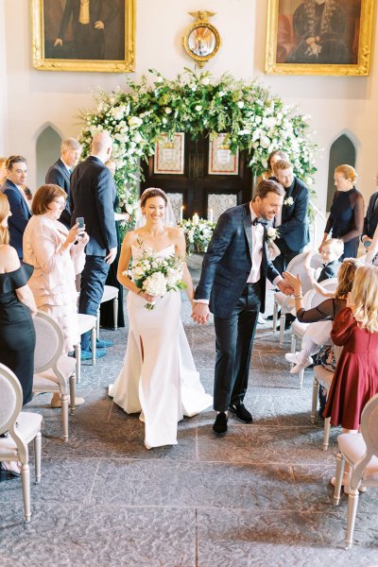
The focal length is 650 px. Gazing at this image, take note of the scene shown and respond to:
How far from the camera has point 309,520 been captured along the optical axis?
3.95 metres

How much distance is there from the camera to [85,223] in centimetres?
664

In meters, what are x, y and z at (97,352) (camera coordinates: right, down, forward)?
(-0.96, 0.73, 6.86)

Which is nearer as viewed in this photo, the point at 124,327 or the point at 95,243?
the point at 95,243

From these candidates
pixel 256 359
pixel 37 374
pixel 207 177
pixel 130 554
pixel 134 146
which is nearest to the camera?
pixel 130 554

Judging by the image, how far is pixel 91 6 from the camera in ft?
37.0

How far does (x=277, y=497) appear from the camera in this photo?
13.8 feet

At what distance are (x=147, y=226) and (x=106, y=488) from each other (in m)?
2.04

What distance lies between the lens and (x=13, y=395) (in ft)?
11.6

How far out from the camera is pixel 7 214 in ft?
13.7

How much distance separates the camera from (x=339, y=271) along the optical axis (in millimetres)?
4301

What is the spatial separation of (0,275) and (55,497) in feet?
4.77

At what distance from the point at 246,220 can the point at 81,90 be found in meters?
7.67

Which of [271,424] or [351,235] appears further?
[351,235]

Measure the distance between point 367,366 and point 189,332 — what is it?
3.83 metres

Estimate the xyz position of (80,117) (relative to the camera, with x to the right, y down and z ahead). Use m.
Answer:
(-1.84, -2.83, 11.05)

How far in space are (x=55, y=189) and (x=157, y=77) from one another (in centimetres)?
690

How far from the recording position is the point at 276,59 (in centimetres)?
1139

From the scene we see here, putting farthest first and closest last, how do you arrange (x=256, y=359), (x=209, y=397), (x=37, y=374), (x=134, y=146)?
(x=134, y=146) → (x=256, y=359) → (x=209, y=397) → (x=37, y=374)

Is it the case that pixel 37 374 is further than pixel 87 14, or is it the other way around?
pixel 87 14

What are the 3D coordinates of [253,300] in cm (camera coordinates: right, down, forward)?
(51, 13, 509)

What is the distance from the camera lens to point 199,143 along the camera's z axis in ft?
39.1

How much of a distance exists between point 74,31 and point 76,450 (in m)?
8.70
